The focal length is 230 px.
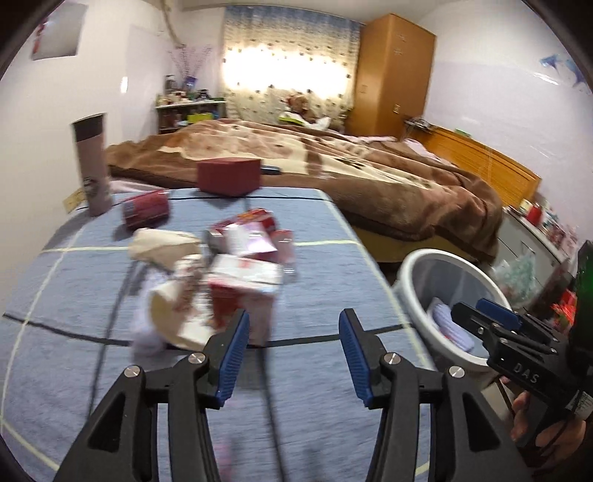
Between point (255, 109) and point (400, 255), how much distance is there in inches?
91.24

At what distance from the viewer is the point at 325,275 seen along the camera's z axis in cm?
27.6

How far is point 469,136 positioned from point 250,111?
7.174ft

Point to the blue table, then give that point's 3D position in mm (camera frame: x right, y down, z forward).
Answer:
(315, 297), at (24, 45, 246)

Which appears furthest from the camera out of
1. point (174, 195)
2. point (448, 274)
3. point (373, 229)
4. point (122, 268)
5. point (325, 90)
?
point (325, 90)

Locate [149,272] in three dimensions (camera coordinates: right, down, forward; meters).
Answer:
(-0.150, 0.017, 0.204)

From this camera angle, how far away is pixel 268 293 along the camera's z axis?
15.3 cm

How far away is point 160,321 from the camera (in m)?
0.15

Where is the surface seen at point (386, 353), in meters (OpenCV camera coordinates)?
(0.036, 0.038, 0.077)

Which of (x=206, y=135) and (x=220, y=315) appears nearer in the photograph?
(x=220, y=315)

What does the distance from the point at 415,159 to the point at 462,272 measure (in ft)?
3.85

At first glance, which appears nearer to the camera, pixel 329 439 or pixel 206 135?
pixel 329 439

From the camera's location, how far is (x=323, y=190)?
635 millimetres

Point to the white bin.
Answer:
[415, 267]

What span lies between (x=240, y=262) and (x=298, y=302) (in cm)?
9.2

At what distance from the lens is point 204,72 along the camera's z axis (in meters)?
1.78

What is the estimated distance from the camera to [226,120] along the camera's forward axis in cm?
151.9

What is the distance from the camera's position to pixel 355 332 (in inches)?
3.71

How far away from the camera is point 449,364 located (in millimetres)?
196
